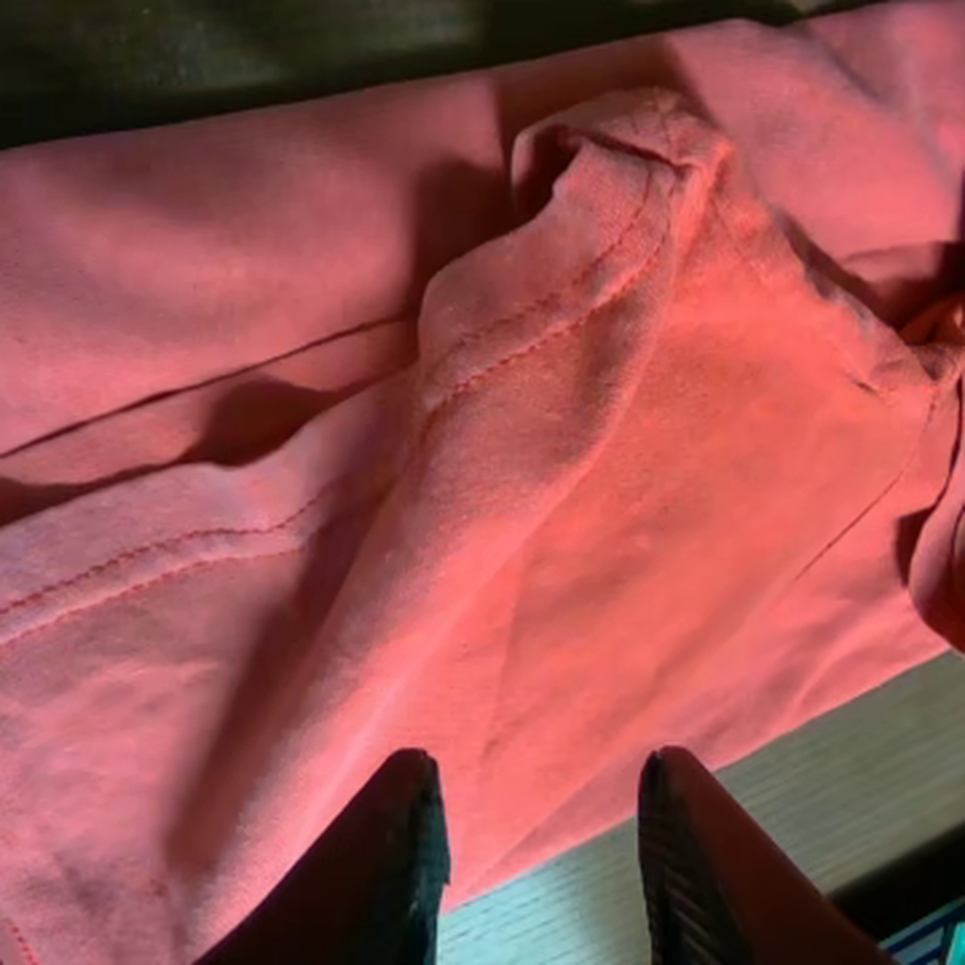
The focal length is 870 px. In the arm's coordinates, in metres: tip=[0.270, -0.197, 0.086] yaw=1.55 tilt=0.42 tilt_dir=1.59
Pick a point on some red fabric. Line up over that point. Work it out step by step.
Red fabric: pixel (272, 443)
Where the gripper would land: (392, 549)
Error right in the picture ≈ -0.014 m
Error up in the picture ≈ 0.011 m
Picture right, in the arm's axes = (cos(yaw), sin(yaw)) = (cos(1.55), sin(1.55)) = (0.021, 1.000)
Picture up, in the arm's axes = (-sin(yaw), cos(yaw)) = (-1.000, 0.021)
Move = error right · picture right + error up · picture up = -0.014 · (0.021, 1.000) + 0.011 · (-1.000, 0.021) = (-0.011, -0.014) m
New position = tip + move = (0.270, -0.197) + (-0.011, -0.014) = (0.259, -0.211) m
Distance to move = √((-0.011)² + (-0.014)²) = 0.018 m
Already lined up (within 0.02 m)? 0.018 < 0.02, so yes
